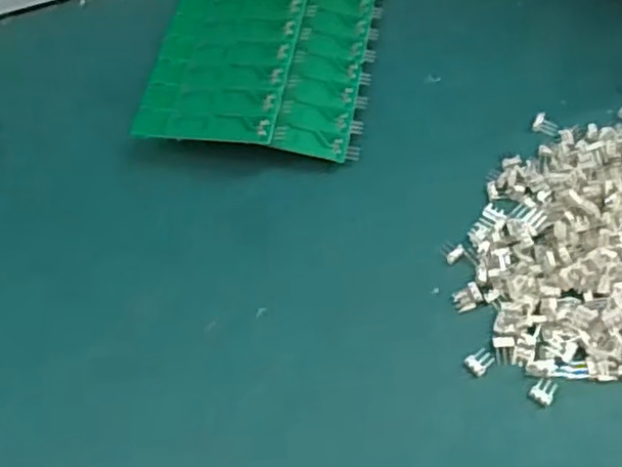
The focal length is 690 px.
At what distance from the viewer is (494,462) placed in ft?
0.809

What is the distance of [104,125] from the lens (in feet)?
1.085

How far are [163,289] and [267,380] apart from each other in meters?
0.058

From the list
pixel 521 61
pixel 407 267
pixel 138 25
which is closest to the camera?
pixel 407 267

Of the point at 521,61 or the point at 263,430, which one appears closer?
the point at 263,430

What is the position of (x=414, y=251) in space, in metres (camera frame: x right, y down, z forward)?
(0.043, 0.007, 0.284)

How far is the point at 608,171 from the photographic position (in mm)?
276

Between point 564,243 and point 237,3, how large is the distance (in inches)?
7.31

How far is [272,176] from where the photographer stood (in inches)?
12.05

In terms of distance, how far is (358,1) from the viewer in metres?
0.336

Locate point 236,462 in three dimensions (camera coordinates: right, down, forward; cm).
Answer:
(-2.6, 8.1, 25.4)

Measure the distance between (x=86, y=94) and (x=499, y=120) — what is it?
0.200 metres

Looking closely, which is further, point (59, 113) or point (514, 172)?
point (59, 113)

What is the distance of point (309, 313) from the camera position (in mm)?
276

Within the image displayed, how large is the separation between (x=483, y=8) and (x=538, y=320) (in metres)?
0.167

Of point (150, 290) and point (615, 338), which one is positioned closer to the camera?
point (615, 338)

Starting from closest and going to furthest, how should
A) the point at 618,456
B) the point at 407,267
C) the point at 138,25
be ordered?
the point at 618,456, the point at 407,267, the point at 138,25

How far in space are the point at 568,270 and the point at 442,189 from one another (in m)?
0.062

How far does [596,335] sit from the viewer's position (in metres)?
0.255

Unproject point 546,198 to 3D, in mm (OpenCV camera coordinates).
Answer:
(98, -15, 283)

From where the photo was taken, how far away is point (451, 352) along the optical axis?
26.4 centimetres

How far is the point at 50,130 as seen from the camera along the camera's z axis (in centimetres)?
33.0

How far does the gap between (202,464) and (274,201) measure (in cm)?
10.9
